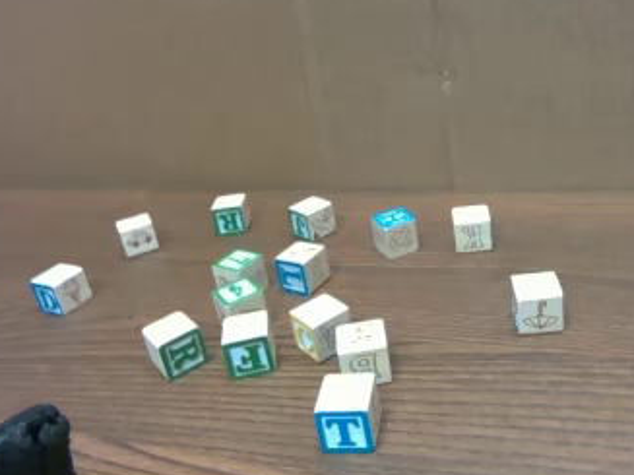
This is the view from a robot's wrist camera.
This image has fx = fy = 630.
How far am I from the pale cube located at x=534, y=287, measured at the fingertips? 328 millimetres.
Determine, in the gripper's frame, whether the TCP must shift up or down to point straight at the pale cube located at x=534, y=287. Down.
